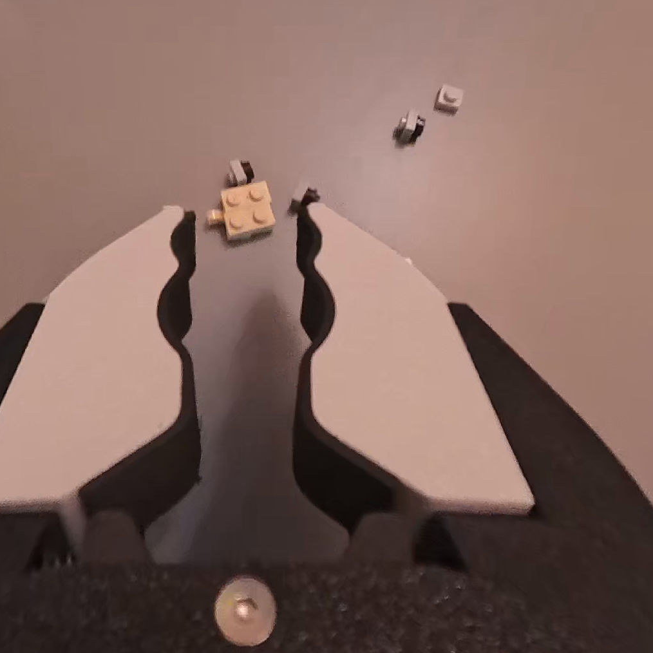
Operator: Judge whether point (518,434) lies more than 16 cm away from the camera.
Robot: no
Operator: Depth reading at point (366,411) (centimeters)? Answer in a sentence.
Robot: I'd say 7.9 cm.
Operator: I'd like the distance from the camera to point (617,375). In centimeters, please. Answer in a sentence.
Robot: The depth is 18.4 cm.
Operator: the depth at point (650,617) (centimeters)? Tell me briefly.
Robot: Estimated at 6.4 cm.
